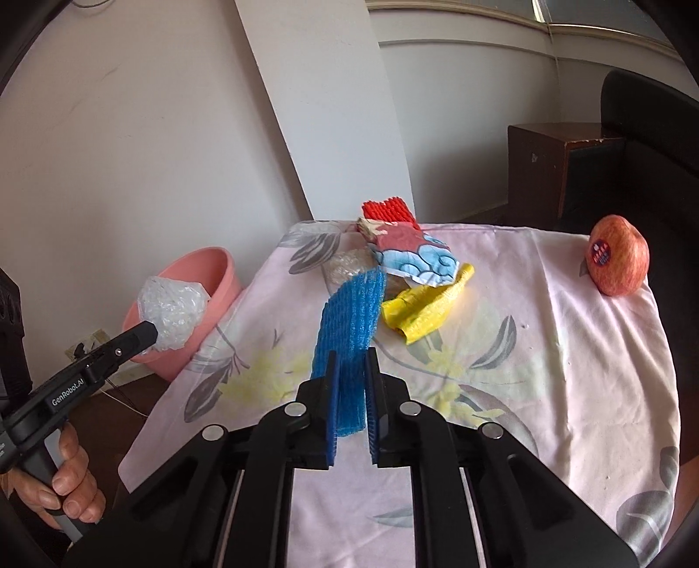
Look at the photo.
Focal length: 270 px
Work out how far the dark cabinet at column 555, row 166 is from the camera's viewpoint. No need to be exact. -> About 42 centimeters.
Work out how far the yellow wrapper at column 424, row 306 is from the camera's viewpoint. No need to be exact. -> About 22 centimeters.
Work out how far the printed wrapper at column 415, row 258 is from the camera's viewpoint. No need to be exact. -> About 23 centimeters.
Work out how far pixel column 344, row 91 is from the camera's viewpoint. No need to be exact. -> About 49 centimeters.
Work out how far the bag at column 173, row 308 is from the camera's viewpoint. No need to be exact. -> About 17 centimeters.
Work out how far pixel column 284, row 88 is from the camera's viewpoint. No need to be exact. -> About 45 centimeters.
